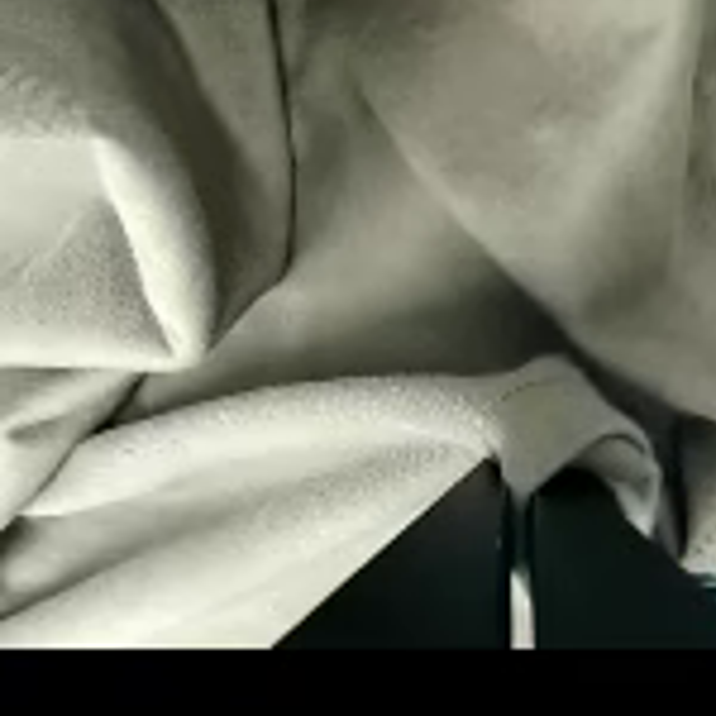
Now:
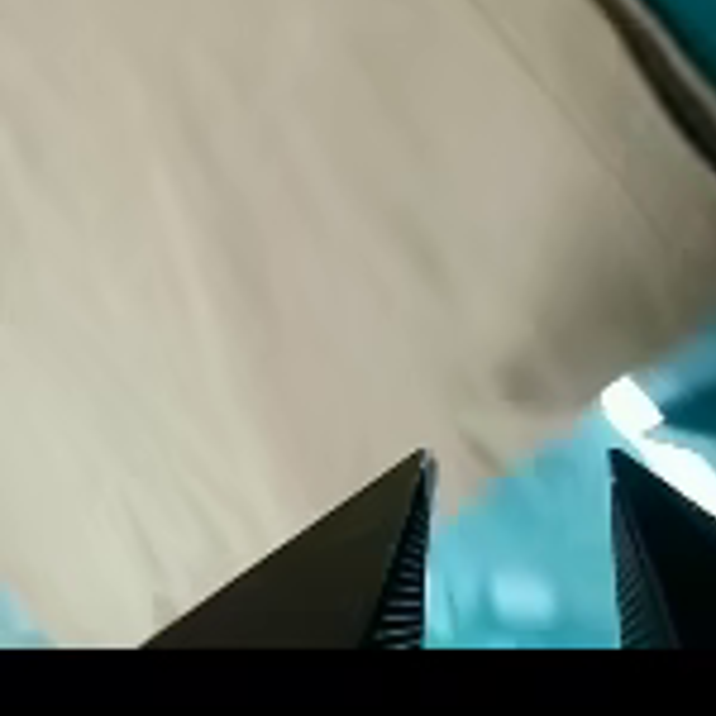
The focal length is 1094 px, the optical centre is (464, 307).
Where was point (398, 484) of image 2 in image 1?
on the gripper
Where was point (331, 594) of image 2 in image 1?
on the gripper
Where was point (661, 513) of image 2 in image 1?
on the gripper
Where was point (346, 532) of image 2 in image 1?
on the gripper
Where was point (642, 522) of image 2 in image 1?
on the gripper
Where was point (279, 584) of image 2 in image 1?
on the gripper
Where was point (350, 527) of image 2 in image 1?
on the gripper
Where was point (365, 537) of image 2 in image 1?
on the gripper
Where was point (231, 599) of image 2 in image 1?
on the gripper
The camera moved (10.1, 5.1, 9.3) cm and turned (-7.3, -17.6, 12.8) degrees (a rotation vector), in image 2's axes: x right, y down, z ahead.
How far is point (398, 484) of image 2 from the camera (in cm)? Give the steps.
In image 1: it moves with the camera, so can't triangulate
Estimated depth ≈ 15.1 cm
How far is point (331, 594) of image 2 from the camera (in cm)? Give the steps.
In image 1: it moves with the camera, so can't triangulate
Estimated depth ≈ 11.8 cm
